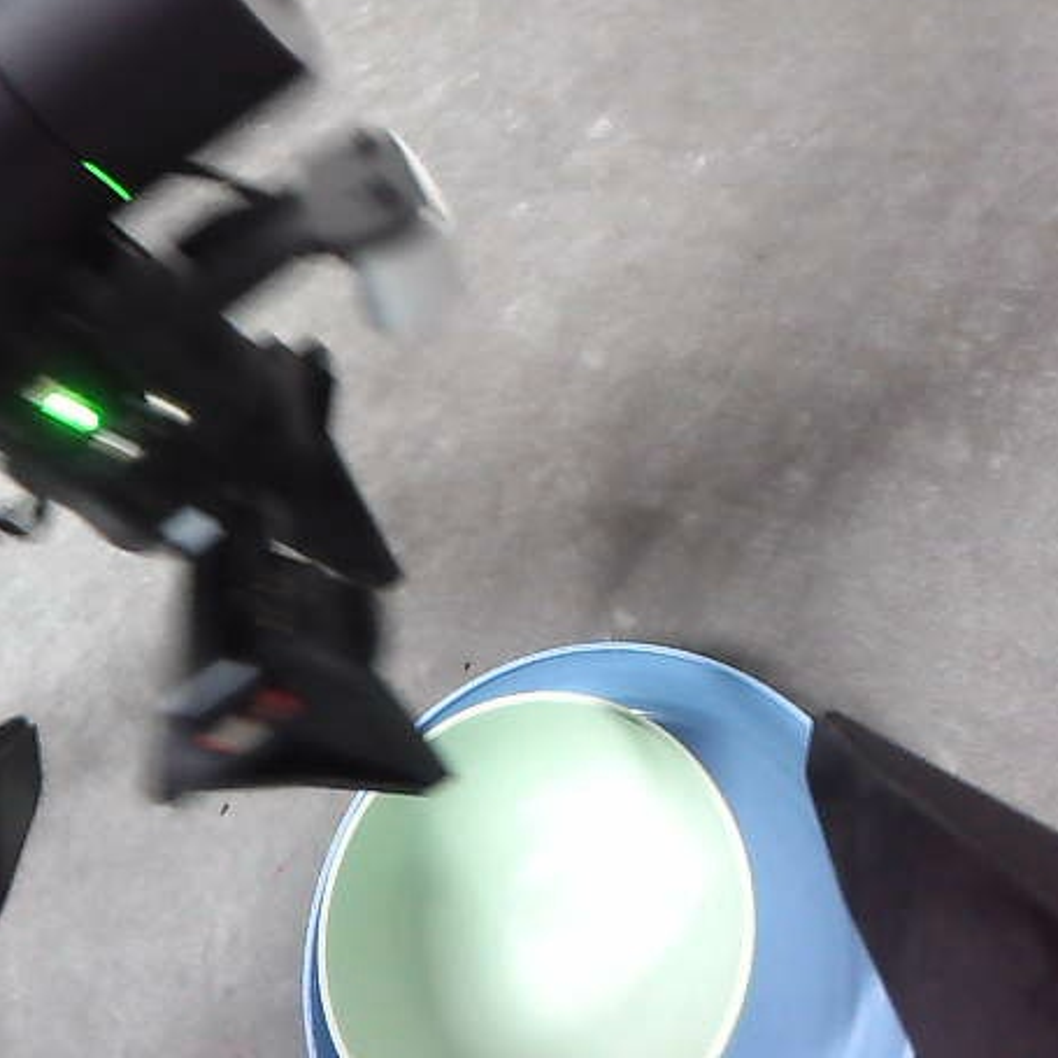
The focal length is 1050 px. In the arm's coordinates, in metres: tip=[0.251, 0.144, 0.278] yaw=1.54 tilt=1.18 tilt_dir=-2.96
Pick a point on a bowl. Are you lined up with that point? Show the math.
Bowl: pixel (533, 884)
Going straight down, the gripper lands: below the image
Offset right in the image ≈ -0.079 m
Offset up in the image ≈ 0.089 m
Image right, in the arm's axes = (cos(yaw), sin(yaw)) = (cos(1.54), sin(1.54)) = (0.031, 1.000)
Image up, in the arm's axes = (-sin(yaw), cos(yaw)) = (-1.000, 0.031)
Move = offset right × image right + offset up × image up = -0.079 × (0.031, 1.000) + 0.089 × (-1.000, 0.031) = (-0.091, -0.076) m
Target = tip + move = (0.251, 0.144) + (-0.091, -0.076) = (0.160, 0.068) m
Distance to move = √((-0.091)² + (-0.076)²) = 0.119 m
Lined up (within 0.02 m)? 0.119 ≥ 0.02, so no
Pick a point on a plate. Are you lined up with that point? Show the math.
Plate: pixel (789, 721)
Going straight down, the gripper lands: below the image
Offset right in the image ≈ 0.020 m
Offset up in the image ≈ 0.119 m
Image right, in the arm's axes = (cos(yaw), sin(yaw)) = (cos(1.54), sin(1.54)) = (0.031, 1.000)
Image up, in the arm's axes = (-sin(yaw), cos(yaw)) = (-1.000, 0.031)
Move = offset right × image right + offset up × image up = 0.020 × (0.031, 1.000) + 0.119 × (-1.000, 0.031) = (-0.118, 0.024) m
Target = tip + move = (0.251, 0.144) + (-0.118, 0.024) = (0.133, 0.168) m
Distance to move = √((-0.118)² + 0.024²) = 0.120 m
Lined up (within 0.02 m)? 0.120 ≥ 0.02, so no
